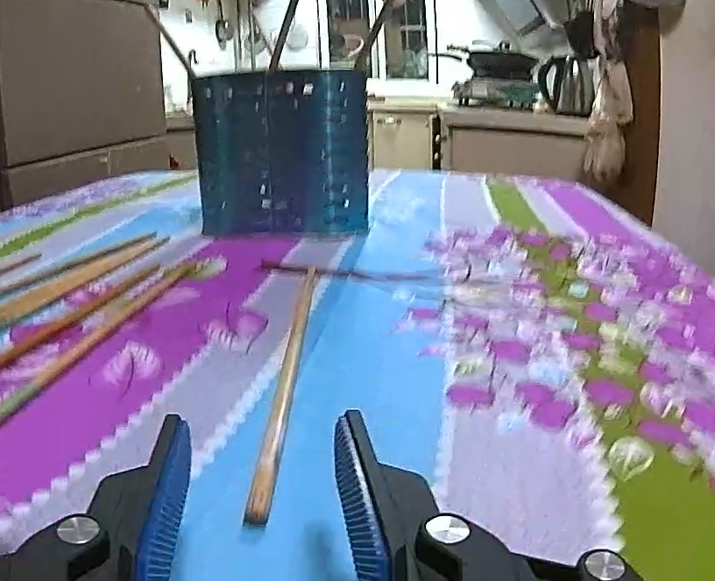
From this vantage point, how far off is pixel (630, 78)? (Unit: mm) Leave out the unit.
1275
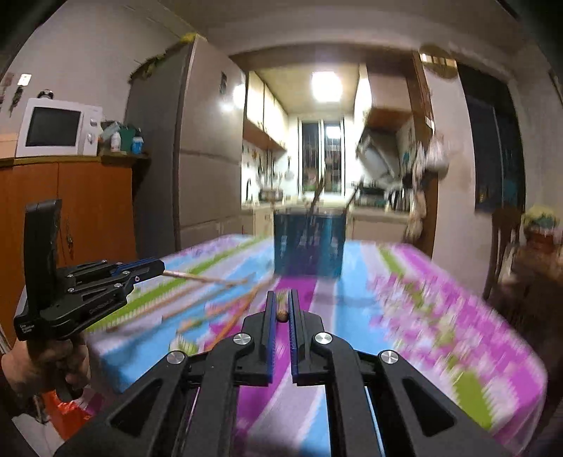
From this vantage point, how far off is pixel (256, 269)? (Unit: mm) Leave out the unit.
502
